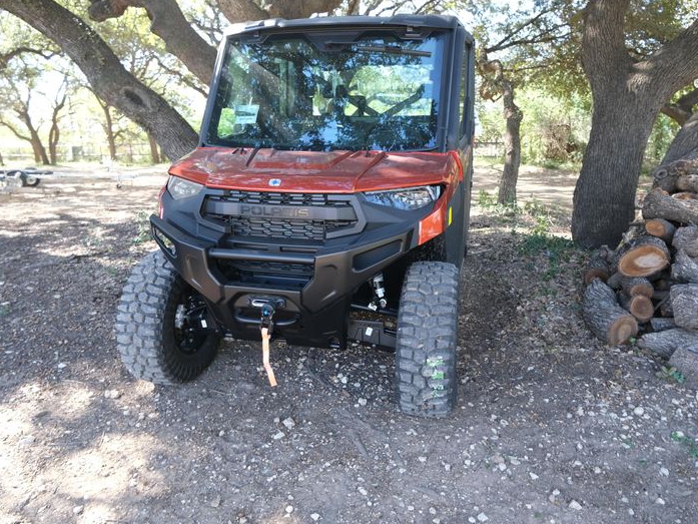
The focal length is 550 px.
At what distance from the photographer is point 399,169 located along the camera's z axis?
303cm

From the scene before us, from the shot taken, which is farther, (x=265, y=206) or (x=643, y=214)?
(x=643, y=214)

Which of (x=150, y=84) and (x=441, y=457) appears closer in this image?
(x=441, y=457)

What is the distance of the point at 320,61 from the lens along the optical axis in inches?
145

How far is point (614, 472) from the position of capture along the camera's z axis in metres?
3.02

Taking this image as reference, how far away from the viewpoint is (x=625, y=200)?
6.22 metres

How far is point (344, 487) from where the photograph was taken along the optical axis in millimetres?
2893

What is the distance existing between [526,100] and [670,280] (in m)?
24.1

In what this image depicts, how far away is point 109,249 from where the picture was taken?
22.6ft

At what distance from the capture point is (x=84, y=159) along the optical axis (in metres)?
41.8

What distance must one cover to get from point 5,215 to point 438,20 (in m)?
8.81

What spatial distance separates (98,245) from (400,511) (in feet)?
18.8

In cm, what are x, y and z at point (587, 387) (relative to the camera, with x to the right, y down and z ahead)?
(167, 87, 383)

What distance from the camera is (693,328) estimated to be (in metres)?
3.94

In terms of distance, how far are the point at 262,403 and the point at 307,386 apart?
0.35 m

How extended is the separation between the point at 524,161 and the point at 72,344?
2545cm

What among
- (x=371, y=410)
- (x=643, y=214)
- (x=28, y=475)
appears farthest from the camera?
(x=643, y=214)

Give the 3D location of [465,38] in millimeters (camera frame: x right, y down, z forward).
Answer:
(779, -1496, 3684)

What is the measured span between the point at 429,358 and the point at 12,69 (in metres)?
31.0

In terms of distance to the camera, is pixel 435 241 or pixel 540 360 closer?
pixel 435 241

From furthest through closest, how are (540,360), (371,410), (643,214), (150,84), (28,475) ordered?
(150,84), (643,214), (540,360), (371,410), (28,475)

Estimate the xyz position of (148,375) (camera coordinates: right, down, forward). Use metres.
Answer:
(-1.27, 0.72, 3.52)

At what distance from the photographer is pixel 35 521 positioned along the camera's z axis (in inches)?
104
